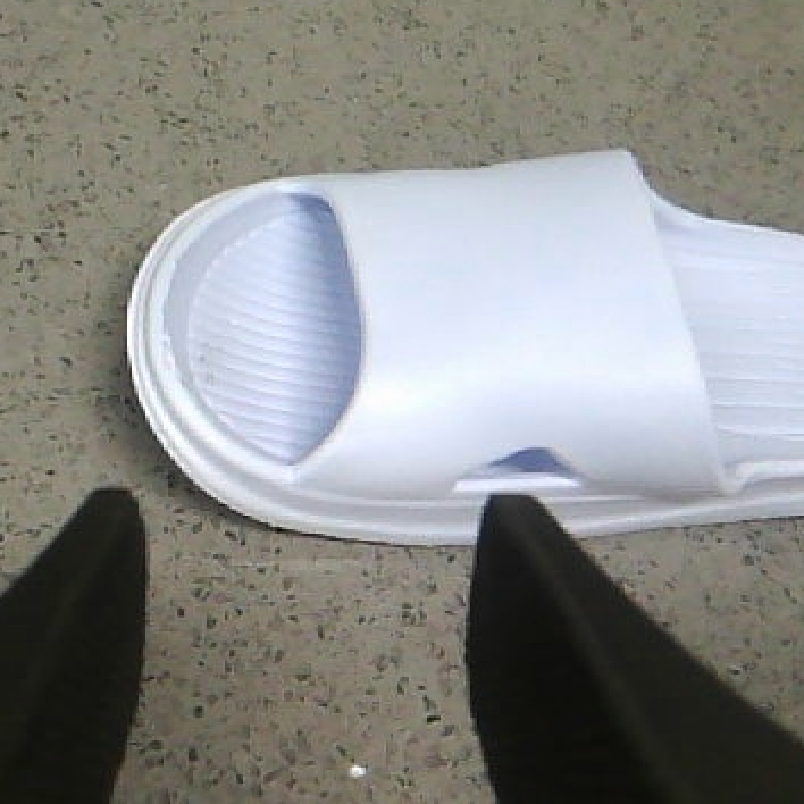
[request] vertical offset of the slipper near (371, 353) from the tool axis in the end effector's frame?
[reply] 3.4 cm down
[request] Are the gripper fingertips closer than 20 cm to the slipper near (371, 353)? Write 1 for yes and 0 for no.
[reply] 1
